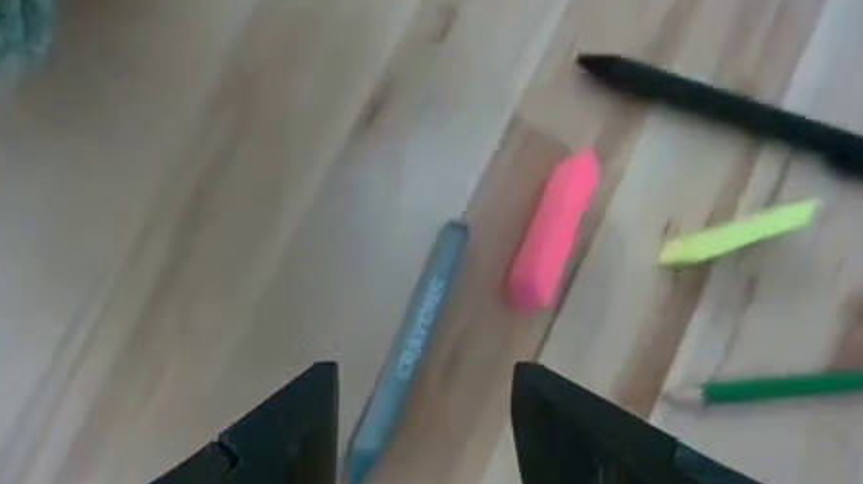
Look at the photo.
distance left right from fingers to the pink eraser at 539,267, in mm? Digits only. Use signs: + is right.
+40
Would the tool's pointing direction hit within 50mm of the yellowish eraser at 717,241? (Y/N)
N
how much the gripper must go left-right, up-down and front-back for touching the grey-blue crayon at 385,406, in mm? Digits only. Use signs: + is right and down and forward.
[-8, +46, +72]
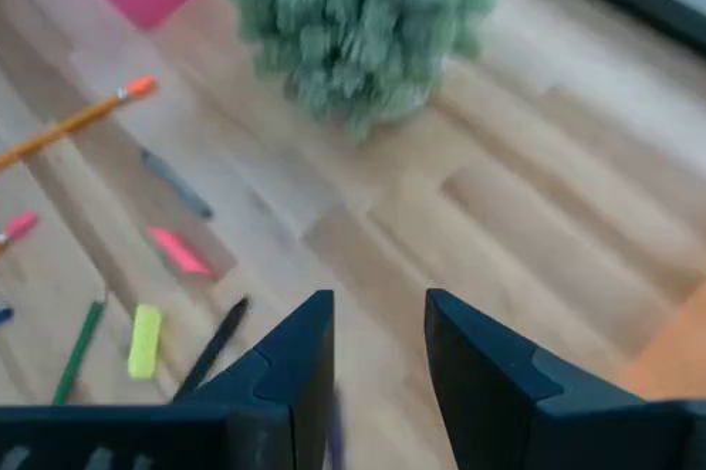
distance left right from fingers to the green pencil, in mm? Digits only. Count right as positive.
-194
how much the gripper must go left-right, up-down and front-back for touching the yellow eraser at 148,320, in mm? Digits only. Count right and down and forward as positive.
[-147, +117, +184]
